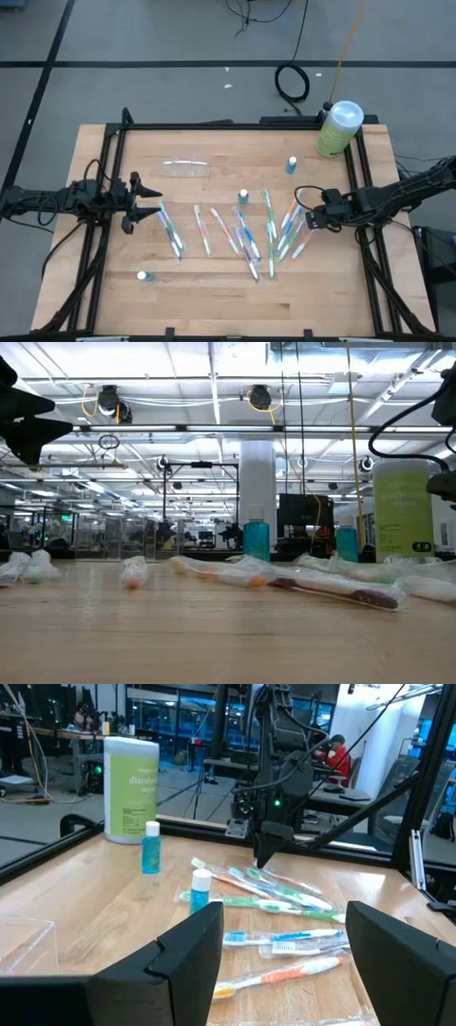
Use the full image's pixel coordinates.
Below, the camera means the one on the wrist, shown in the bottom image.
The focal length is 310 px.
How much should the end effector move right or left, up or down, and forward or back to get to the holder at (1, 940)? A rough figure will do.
Left: 29 cm, down: 14 cm and forward: 19 cm.
